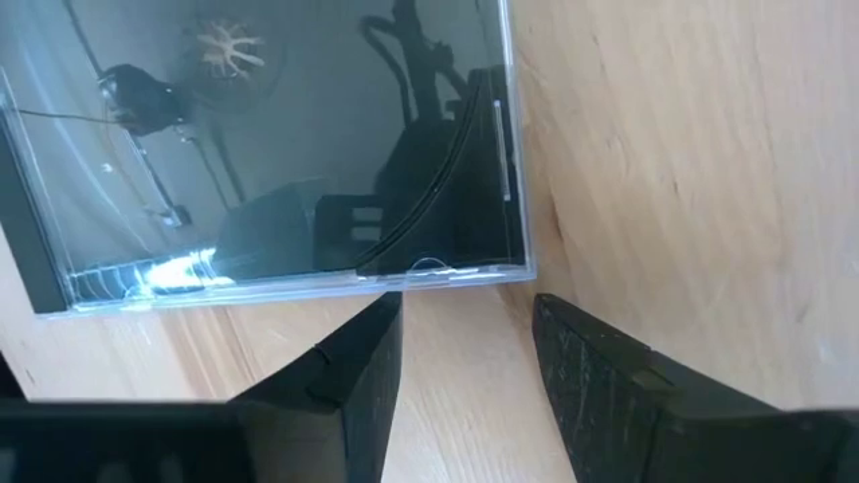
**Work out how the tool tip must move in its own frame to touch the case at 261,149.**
left: 5.3 centimetres, up: 3.9 centimetres, forward: 1.4 centimetres

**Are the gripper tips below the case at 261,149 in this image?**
yes

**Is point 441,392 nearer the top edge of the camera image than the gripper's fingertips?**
no

